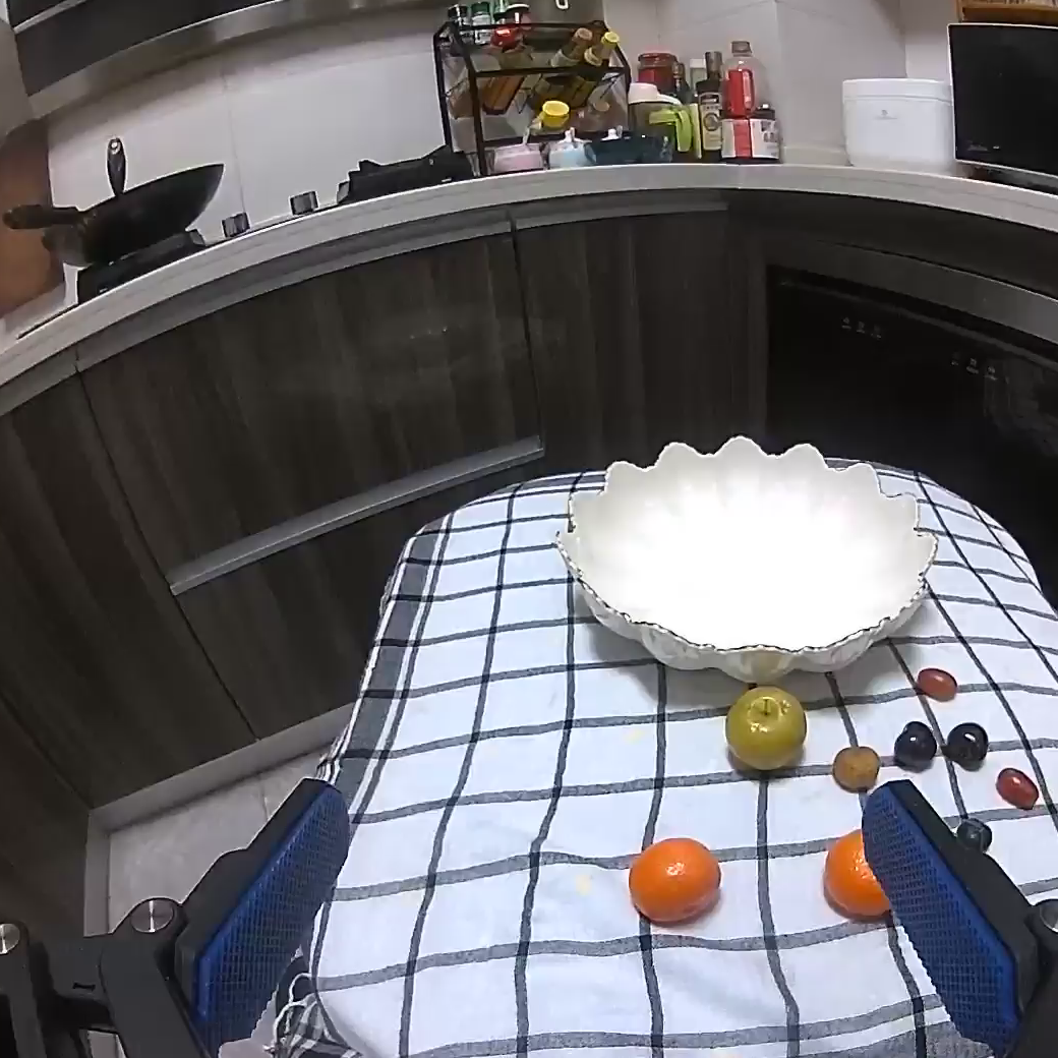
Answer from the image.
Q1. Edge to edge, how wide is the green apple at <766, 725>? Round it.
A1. Around 5 centimetres

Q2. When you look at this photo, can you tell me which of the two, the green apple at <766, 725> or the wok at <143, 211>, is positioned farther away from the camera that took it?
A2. The wok

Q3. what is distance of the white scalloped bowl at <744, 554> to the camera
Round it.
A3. Around 53 centimetres

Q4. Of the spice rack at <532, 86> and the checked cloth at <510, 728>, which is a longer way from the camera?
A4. The spice rack

